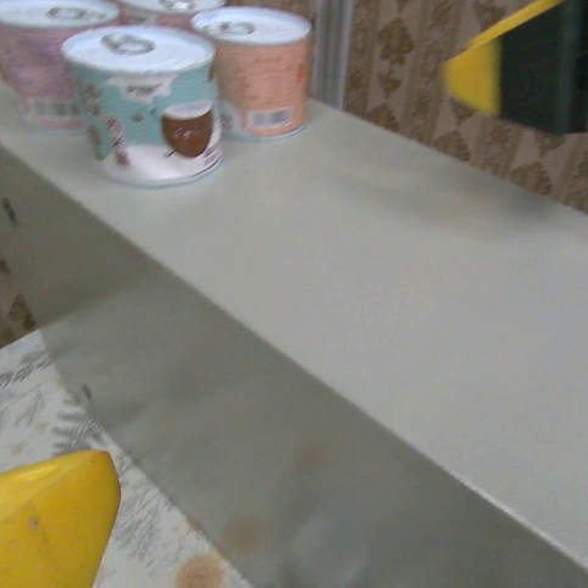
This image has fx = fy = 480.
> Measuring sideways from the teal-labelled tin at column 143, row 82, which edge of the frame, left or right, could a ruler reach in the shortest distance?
left
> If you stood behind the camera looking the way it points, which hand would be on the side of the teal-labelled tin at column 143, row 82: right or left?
left
